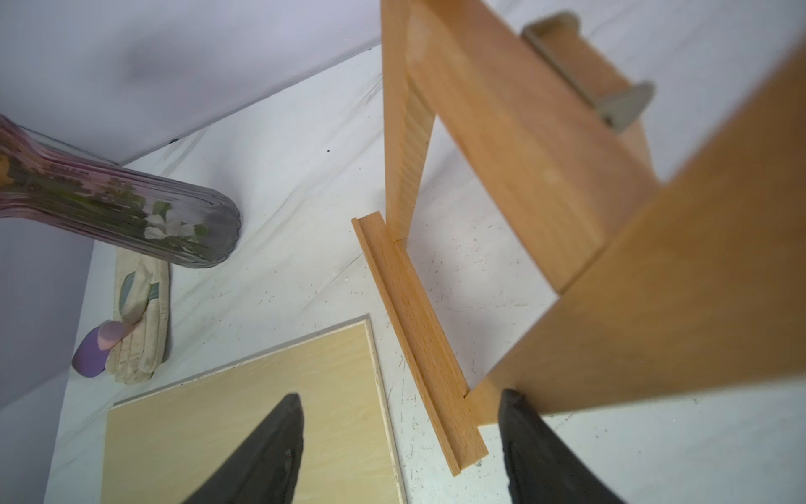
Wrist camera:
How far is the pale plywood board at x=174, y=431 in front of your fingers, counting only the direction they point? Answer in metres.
The fingertips would draw even with the pale plywood board at x=174, y=431 after a forward move of 0.16 metres.

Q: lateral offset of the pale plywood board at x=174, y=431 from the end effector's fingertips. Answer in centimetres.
Laterally, the pale plywood board at x=174, y=431 lies away from the gripper tips by 29 centimetres to the left.

